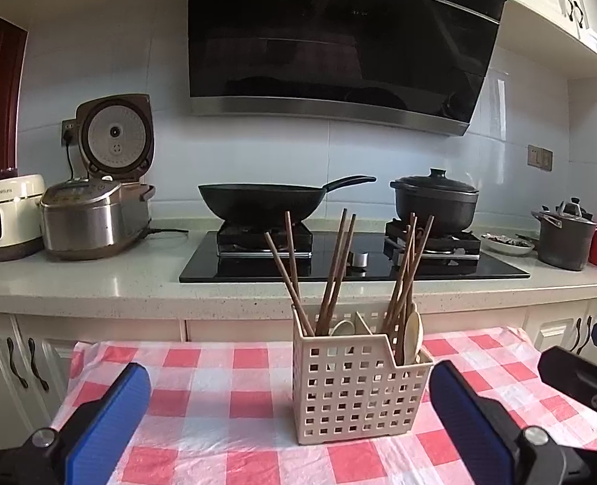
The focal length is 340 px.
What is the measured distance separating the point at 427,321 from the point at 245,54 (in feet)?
2.62

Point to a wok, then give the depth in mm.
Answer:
(264, 198), 700 mm

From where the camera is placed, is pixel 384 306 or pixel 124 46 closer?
pixel 384 306

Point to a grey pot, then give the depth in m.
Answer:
[560,239], 0.786 m

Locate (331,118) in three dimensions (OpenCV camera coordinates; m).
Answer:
(0.101, -0.382, 0.993)

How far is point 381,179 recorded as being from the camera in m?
1.14

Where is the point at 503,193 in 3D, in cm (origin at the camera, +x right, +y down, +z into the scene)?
(84.7, -21.8, 121.7)

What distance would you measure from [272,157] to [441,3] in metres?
0.73

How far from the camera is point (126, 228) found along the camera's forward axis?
0.76 meters

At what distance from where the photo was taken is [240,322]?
1.798ft

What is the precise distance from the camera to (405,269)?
38.6cm

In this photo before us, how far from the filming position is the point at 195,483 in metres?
0.27

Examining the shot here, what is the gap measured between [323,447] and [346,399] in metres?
0.07

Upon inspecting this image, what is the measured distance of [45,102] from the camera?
90.1cm

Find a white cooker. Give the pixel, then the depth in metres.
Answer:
(7,225), 0.643 metres

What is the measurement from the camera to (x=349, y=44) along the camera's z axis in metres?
0.83

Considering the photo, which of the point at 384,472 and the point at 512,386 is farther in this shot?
the point at 512,386

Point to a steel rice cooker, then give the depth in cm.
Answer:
(92, 217), 67.1 cm

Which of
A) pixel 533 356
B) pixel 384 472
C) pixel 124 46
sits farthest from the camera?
pixel 124 46

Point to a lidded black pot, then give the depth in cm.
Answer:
[434,200], 77.8 cm

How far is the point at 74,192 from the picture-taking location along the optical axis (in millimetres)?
650

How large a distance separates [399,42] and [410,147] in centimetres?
39.7

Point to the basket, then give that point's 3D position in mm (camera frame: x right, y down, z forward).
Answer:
(354, 392), at (58, 153, 322)
